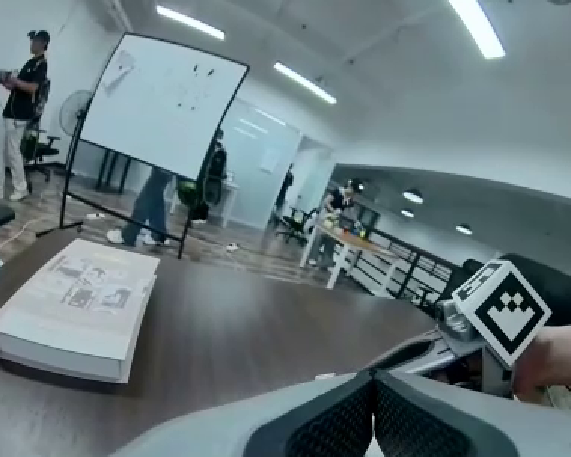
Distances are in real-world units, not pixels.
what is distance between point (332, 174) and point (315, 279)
That's roughly 287.4 cm.

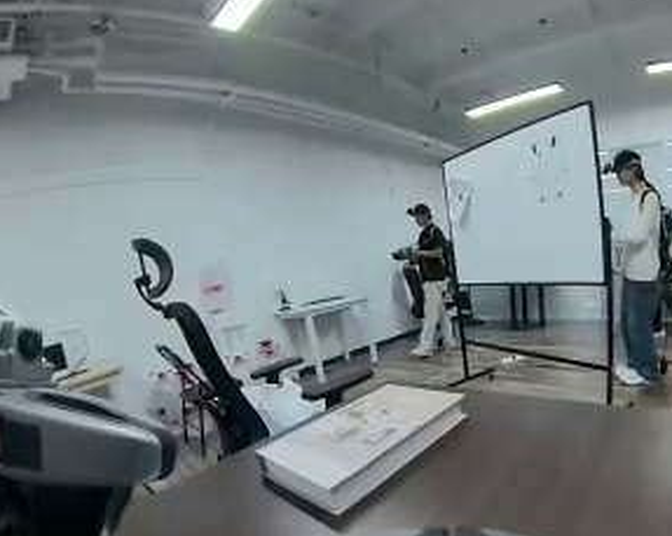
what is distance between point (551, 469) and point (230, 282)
That's roughly 346.1 cm.

